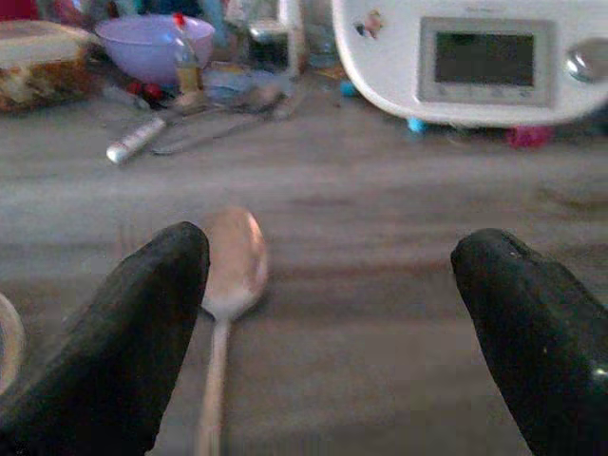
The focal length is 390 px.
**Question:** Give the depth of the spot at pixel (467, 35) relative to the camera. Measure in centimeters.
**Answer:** 34.0cm.

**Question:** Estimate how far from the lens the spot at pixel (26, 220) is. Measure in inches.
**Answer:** 9.3in.

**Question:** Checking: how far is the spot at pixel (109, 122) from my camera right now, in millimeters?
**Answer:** 373mm.

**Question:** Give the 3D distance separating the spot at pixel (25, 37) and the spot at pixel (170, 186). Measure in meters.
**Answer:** 0.287m.

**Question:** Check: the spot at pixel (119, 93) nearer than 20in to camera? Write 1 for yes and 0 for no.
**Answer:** 1

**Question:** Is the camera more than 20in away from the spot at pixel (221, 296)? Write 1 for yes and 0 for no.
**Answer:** 0

